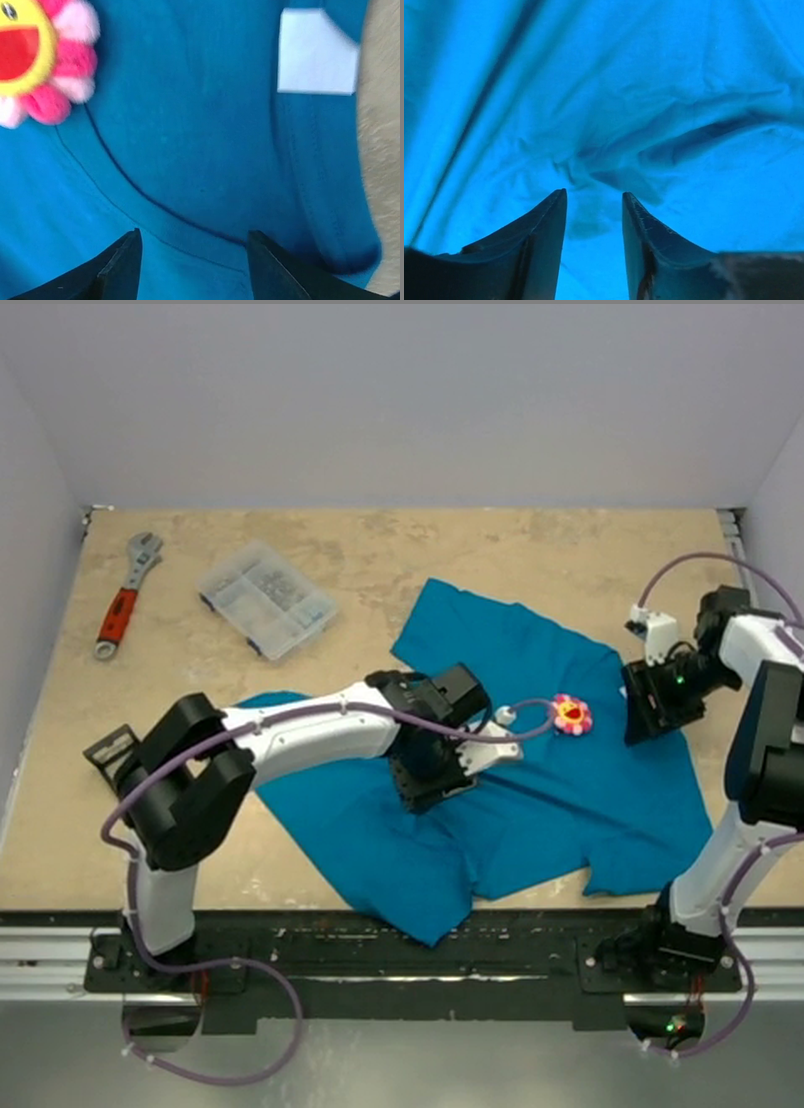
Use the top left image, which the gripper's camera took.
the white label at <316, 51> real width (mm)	25
